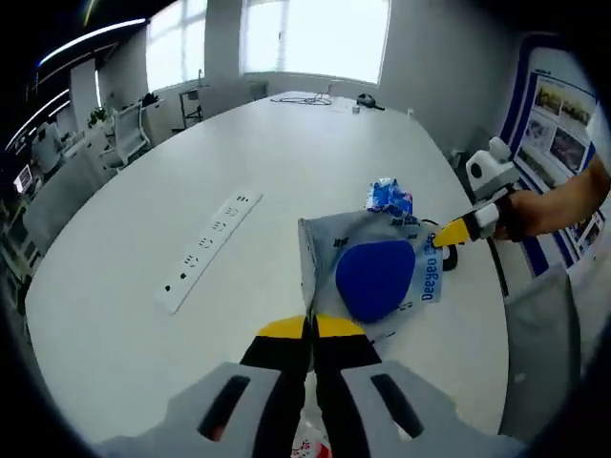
depth at the point at [218, 305]	23.7 cm
the table at [143, 249] distance from viewpoint	27.7 cm
estimated 3D distance, the table at [143, 249] to the grey pouch at [372, 277]	38.3 cm
the grey pouch at [372, 277] depth (from camera)	17.5 cm
